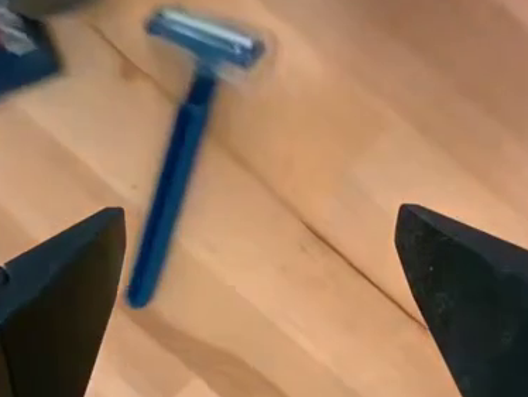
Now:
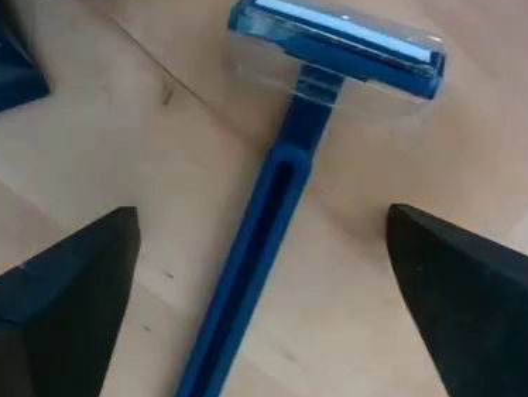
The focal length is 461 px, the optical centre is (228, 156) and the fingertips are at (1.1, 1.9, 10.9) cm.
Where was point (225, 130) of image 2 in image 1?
[162, 96]
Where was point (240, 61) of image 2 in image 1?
[162, 52]
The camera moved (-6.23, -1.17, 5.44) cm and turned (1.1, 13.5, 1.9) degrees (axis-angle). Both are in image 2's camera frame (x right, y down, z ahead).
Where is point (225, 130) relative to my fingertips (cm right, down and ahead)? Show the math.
In image 1: (162, 96)
Lens distortion: small
Without the rotation = (162, 96) rotated by (-1.1, -13.5, -1.9) degrees = (43, 106)
Parallax in x = 43 − 225 = -182 px
Pixels from centre = 43 − 228 = -185 px
Depth = (focal length × move right − pixels from centre × move ahead) / parallax = (461 × (-6.23) − (-185) × 5.44) / (-182) = (-2872.03 − (-1006.4)) / (-182) = -1865.63 / (-182) = 10.3 cm
Right of the camera = (x − centre x) × depth / focal length = (225 − 228) × 10.3 / 461 = -0.1 cm
Down from the camera = (y − centre y) × depth / focal length = (130 − 156) × 10.3 / 461 = -0.6 cm
Offset = (right, down, depth) − fingertips = (-0.1, -0.6, 10.3) − (1.1, 1.9, 10.9) = (-1.2, -2.5, -0.6) cm
Between the fingers? no
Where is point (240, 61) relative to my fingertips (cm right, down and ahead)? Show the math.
In image 1: (162, 52)
Lens distortion: small
Without the rotation = (162, 52) rotated by (-1.1, -13.5, -1.9) degrees = (42, 59)
Parallax in x = 42 − 240 = -198 px
Pixels from centre = 42 − 228 = -186 px
Depth = (focal length × move right − pixels from centre × move ahead) / parallax = (461 × (-6.23) − (-186) × 5.44) / (-198) = (-2872.03 − (-1011.84)) / (-198) = -1860.19 / (-198) = 9.4 cm
Right of the camera = (x − centre x) × depth / focal length = (240 − 228) × 9.4 / 461 = 0.2 cm
Down from the camera = (y − centre y) × depth / focal length = (61 − 156) × 9.4 / 461 = -1.9 cm
Offset = (right, down, depth) − fingertips = (0.2, -1.9, 9.4) − (1.1, 1.9, 10.9) = (-0.9, -3.8, -1.5) cm
Between the fingers? no
